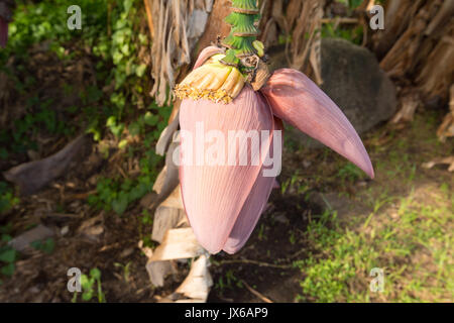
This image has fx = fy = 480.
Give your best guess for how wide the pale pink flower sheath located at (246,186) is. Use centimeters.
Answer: ~22.9 cm
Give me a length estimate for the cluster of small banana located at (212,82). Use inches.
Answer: ~3.4 in
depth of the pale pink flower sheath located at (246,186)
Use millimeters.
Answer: ~596 mm
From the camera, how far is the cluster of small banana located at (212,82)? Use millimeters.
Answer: ~572 mm
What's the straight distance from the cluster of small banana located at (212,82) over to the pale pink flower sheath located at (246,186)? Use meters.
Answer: ~0.135 m
